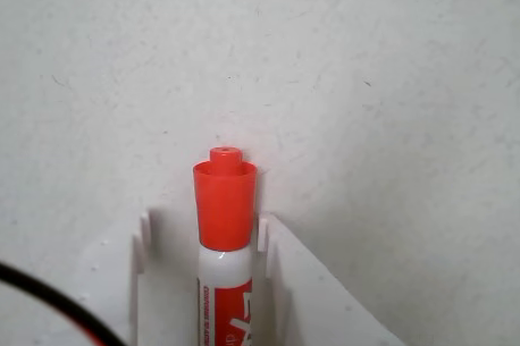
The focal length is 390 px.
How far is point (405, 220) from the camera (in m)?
0.125
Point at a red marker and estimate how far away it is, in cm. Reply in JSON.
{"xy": [226, 177], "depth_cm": 11.2}
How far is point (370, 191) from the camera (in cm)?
12.3
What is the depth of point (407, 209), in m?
0.124
